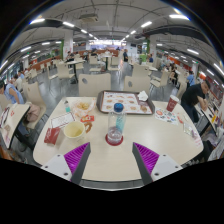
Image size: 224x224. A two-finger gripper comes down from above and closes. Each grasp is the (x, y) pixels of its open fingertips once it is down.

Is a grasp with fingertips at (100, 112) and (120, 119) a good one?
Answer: No

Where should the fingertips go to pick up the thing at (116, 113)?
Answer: [[107, 110], [128, 115]]

